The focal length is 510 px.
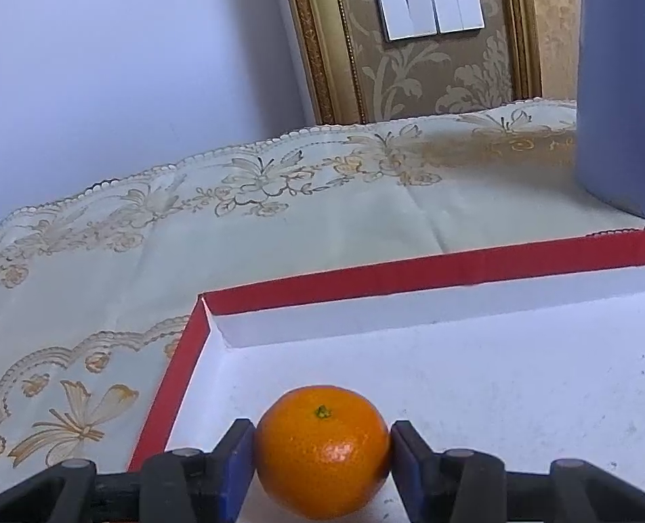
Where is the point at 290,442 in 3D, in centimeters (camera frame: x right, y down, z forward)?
(-0.8, 4.7, 12.6)

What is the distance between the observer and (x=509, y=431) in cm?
17.7

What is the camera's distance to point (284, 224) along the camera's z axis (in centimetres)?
36.2

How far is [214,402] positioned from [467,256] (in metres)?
0.135

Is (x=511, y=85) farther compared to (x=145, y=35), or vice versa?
(x=511, y=85)

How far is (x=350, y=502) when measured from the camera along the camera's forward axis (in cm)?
12.3

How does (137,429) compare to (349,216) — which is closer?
(137,429)

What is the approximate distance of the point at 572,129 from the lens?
1.425ft

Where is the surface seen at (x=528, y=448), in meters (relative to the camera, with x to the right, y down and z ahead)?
(0.078, 0.069, 0.168)

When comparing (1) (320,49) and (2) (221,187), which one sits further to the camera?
(1) (320,49)

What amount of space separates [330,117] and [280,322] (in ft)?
1.879

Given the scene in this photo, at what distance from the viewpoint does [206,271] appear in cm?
32.8

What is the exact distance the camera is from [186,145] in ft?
2.720

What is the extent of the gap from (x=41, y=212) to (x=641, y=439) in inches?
23.87

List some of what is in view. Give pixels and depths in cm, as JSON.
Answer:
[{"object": "orange mandarin", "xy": [323, 461], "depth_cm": 12.2}, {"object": "white floor", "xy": [502, 376], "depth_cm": 20.1}]

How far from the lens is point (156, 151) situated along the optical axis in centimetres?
81.9

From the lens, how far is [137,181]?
52.7 cm

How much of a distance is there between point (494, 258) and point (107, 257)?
295mm
